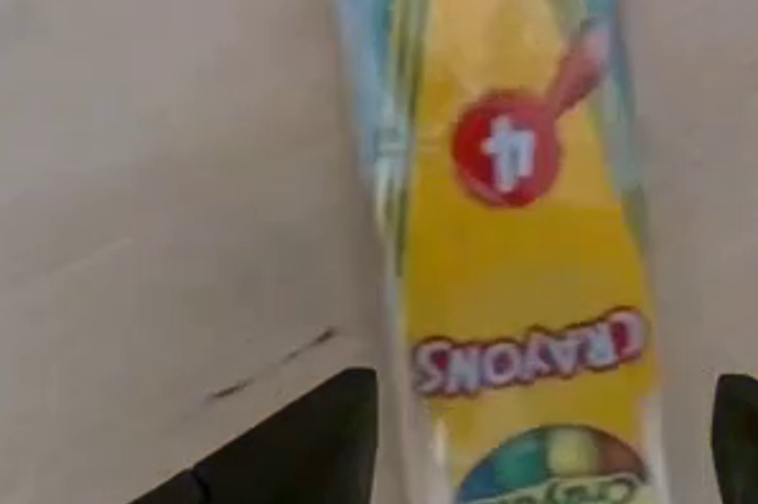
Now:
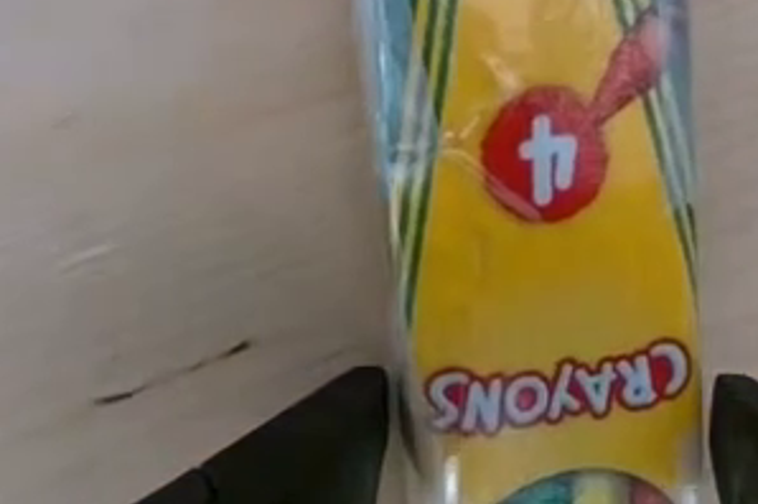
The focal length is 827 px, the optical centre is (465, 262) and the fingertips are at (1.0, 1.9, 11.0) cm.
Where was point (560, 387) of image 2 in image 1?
[531, 352]
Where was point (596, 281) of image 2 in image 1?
[565, 256]
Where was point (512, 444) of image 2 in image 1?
[491, 404]
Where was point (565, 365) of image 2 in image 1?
[534, 332]
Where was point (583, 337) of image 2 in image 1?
[548, 307]
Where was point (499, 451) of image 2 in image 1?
[480, 411]
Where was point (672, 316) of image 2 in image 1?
[626, 286]
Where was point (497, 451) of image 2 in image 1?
[478, 411]
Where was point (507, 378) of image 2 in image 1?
[483, 344]
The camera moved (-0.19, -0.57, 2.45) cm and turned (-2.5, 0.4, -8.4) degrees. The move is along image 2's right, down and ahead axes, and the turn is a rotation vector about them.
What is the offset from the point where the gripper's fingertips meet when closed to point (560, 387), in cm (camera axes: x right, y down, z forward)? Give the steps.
Same point in image 1: (531, 352)
Lens distortion: small
With the camera's turn undone = (531, 352) rotated by (2.5, -0.4, 8.4) degrees = (514, 324)
Shift in y = 324 - 387 = -63 px
Pixels from centre = 324 - 262 = 62 px
Depth = (focal length · move down - pixels from centre · move ahead) / shift = (827 · (-0.57) - 62 · 2.45) / (-63) = (-471.39 - 151.9) / (-63) = -623.29 / (-63) = 9.9 cm
Right of the camera = (x - centre x) · depth / focal length = (560 - 465) · 9.9 / 827 = 1.1 cm
Down from the camera = (y - centre y) · depth / focal length = (387 - 262) · 9.9 / 827 = 1.5 cm
Offset = (right, down, depth) - fingertips = (1.1, 1.5, 9.9) - (1.0, 1.9, 11.0) = (0.1, -0.4, -1.1) cm
If I closed now, would that point be between the fingertips? yes
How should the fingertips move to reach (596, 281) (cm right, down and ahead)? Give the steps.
Same point in image 1: (565, 256)
Lens distortion: small
With the camera's turn undone = (565, 256) rotated by (2.5, -0.4, 8.4) degrees = (562, 234)
Shift in y = 234 - 281 = -47 px
Pixels from centre = 234 - 262 = -28 px
Depth = (focal length · move down - pixels from centre · move ahead) / shift = (827 · (-0.57) - (-28) · 2.45) / (-47) = (-471.39 - (-68.6)) / (-47) = -402.79 / (-47) = 8.6 cm
Right of the camera = (x - centre x) · depth / focal length = (596 - 465) · 8.6 / 827 = 1.4 cm
Down from the camera = (y - centre y) · depth / focal length = (281 - 262) · 8.6 / 827 = 0.2 cm
Offset = (right, down, depth) - fingertips = (1.4, 0.2, 8.6) - (1.0, 1.9, 11.0) = (0.4, -1.7, -2.4) cm
If I closed now, would that point be between the fingertips? no
